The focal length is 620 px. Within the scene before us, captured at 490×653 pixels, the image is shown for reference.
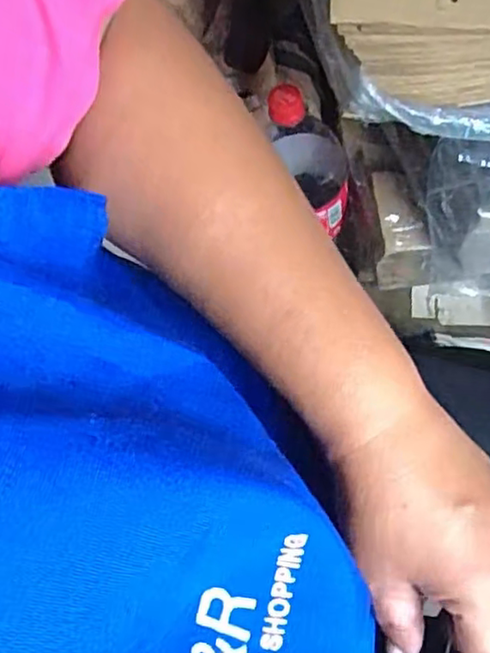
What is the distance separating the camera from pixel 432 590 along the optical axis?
235 millimetres

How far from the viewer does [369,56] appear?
0.37 meters

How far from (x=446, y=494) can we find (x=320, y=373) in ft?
0.23

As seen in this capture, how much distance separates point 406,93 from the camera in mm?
384

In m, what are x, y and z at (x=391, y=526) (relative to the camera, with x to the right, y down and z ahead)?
(0.060, 0.081, 0.237)

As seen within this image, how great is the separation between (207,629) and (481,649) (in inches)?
4.93

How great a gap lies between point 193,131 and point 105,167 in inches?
1.40

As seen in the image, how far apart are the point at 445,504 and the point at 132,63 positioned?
0.21 metres

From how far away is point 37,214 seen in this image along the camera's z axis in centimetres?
19.6

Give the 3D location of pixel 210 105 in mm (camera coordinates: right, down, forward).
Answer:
(-11, -84, 255)

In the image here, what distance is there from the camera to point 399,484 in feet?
0.78

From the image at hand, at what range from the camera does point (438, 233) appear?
0.56m

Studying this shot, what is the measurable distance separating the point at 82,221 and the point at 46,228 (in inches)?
0.73

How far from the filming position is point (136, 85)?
0.25 metres

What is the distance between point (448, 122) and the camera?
374mm

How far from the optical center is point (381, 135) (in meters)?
0.62

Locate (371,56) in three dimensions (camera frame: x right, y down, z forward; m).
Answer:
(0.077, -0.156, 0.373)
